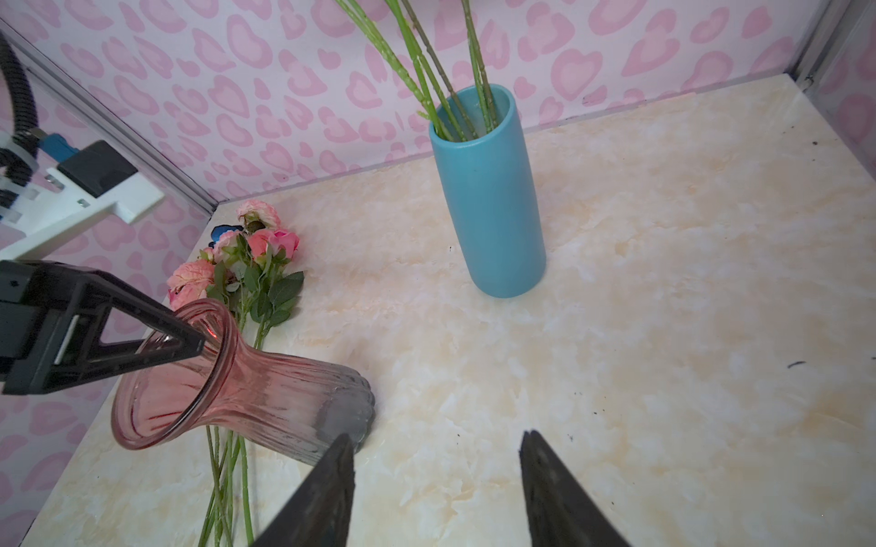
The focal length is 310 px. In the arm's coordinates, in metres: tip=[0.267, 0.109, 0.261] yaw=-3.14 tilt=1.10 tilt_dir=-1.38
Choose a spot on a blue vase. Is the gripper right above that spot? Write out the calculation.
Blue vase: at (485, 172)
Where the gripper would land: (524, 481)
Gap right in the image ≈ 0.022 m (as if seen from straight overhead; perspective puts the point's pixel left of the landing spot)
Gap up in the image ≈ 0.185 m
Image right, in the arm's axes = (cos(yaw), sin(yaw)) = (cos(-3.14), sin(-3.14)) = (-1.000, -0.002)
Image up, in the arm's axes = (-sin(yaw), cos(yaw)) = (0.002, -1.000)
Move = gap right × image right + gap up × image up = 0.022 × (-1.000, -0.002) + 0.185 × (0.002, -1.000) = (-0.022, -0.185) m
New position = tip + move = (0.267, 0.109) + (-0.022, -0.185) = (0.245, -0.076) m
Distance to move = √((-0.022)² + (-0.185)²) = 0.186 m
Lined up (within 0.02 m)? 0.186 ≥ 0.02, so no
